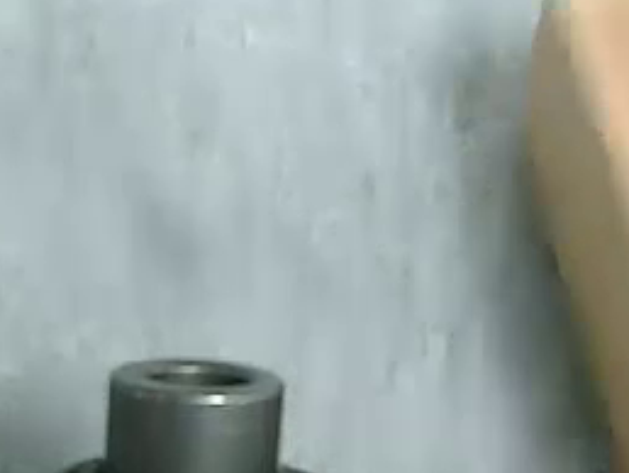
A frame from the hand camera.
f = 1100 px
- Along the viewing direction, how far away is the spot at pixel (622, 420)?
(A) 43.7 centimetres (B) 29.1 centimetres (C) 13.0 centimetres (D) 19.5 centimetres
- D
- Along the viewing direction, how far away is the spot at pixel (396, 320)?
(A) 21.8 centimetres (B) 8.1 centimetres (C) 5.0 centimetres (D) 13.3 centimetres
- A
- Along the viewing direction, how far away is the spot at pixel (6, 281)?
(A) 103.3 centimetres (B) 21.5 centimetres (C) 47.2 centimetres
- B
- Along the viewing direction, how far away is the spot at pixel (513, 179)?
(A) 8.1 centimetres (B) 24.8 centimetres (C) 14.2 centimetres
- B
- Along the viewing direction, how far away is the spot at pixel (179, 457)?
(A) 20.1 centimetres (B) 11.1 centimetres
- B
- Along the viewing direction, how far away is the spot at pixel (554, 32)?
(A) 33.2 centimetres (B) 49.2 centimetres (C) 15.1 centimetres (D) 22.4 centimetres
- D
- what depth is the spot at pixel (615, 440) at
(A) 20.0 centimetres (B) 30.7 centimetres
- A
